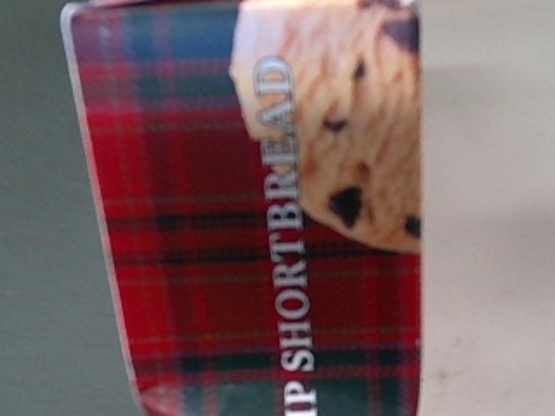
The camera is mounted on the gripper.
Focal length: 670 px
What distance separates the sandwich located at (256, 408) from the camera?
I can't tell, because I don't see any sandwich.
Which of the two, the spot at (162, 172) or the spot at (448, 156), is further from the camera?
The spot at (448, 156)
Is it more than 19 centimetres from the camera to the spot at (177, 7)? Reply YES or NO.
NO
